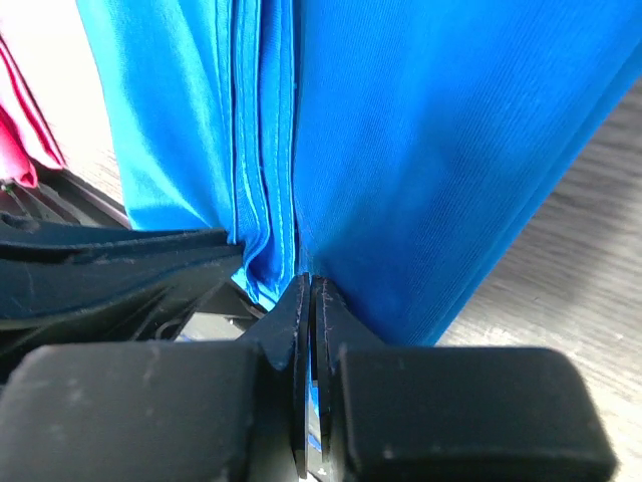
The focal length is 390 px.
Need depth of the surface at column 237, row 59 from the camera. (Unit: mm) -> The surface at column 237, row 59 sits about 115 millimeters away.
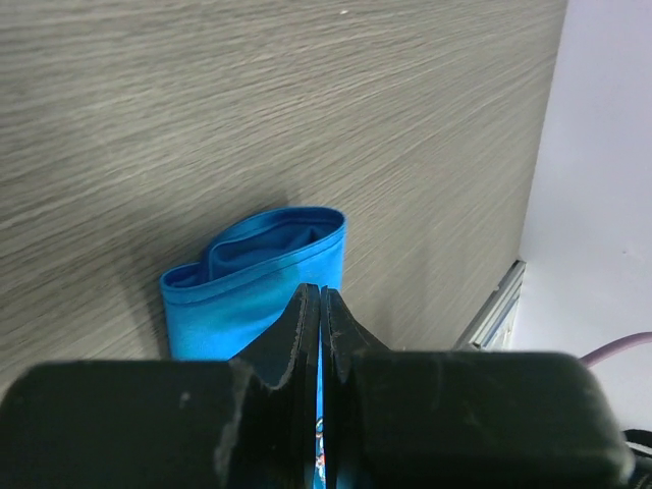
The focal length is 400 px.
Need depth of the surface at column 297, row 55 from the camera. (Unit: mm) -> The surface at column 297, row 55 sits about 172 millimeters away.
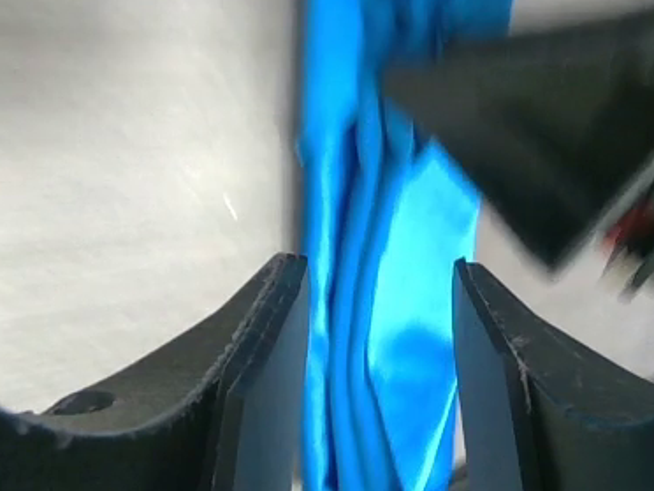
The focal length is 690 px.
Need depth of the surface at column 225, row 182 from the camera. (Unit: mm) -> The surface at column 225, row 182 sits about 235 millimeters away.
